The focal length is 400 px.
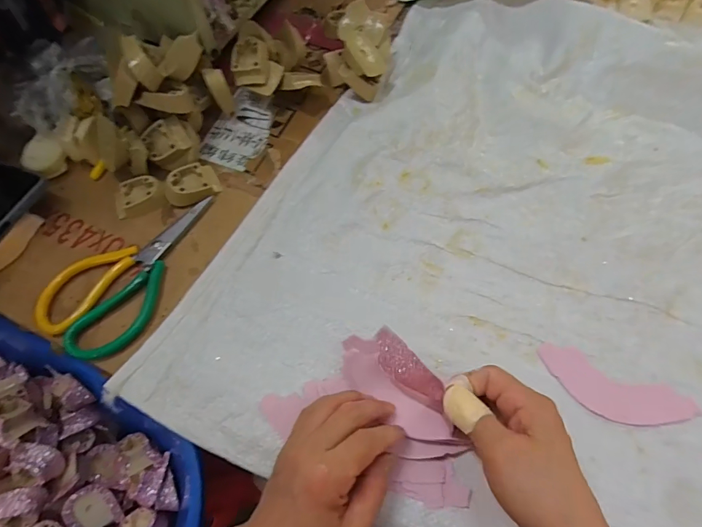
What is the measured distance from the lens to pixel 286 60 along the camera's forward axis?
485 mm

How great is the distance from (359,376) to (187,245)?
223 millimetres

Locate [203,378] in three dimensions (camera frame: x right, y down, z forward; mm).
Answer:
(-130, 102, 359)

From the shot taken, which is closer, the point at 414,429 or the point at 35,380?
the point at 414,429

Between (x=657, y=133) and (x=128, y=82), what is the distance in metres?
0.573

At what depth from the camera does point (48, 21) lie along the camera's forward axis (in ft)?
1.503

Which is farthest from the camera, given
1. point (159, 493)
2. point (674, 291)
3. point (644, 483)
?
point (159, 493)

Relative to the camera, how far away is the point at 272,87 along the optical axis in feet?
1.535

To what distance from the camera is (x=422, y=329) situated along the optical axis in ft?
1.224

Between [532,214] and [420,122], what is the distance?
162 mm

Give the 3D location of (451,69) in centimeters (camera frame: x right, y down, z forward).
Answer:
(12.3, -23.8, 49.8)

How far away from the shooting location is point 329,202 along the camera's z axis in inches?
17.27

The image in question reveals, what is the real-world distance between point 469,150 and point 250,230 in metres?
0.257

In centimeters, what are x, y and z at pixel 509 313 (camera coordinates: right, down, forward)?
(15.0, 4.7, 38.1)

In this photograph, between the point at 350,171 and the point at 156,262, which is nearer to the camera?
the point at 156,262

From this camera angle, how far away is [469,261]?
0.405 m

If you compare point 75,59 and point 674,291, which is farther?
point 75,59

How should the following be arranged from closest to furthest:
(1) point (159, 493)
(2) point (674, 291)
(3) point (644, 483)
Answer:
(3) point (644, 483) → (2) point (674, 291) → (1) point (159, 493)

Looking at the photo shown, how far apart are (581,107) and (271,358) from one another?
1.483 feet

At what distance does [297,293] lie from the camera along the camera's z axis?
1.304 ft

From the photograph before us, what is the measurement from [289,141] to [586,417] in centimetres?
40.6

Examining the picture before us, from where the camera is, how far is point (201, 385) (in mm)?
356

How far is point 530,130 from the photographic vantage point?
465 millimetres
